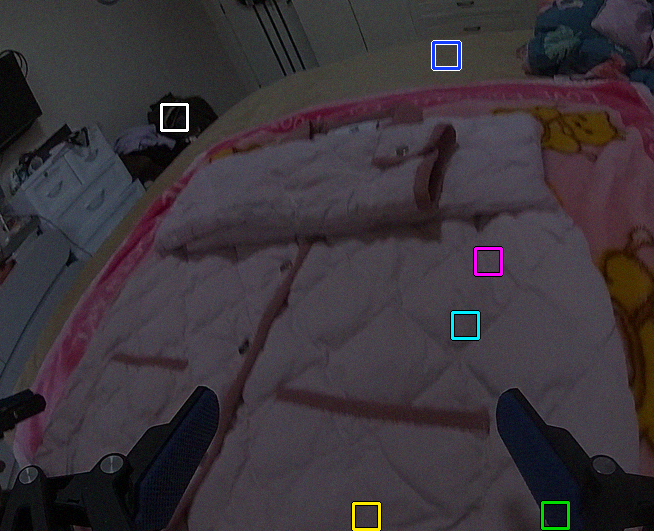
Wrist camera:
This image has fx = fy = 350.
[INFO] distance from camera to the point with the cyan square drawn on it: 21.1 centimetres
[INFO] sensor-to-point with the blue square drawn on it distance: 99.5 centimetres
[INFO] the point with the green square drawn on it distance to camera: 5.1 centimetres
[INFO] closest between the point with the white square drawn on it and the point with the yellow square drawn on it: the point with the yellow square drawn on it
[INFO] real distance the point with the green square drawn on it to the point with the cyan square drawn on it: 16.5 centimetres
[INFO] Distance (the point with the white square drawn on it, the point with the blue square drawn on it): 179.7 centimetres
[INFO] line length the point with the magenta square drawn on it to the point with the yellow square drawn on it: 19.6 centimetres
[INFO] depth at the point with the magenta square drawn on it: 24.1 centimetres
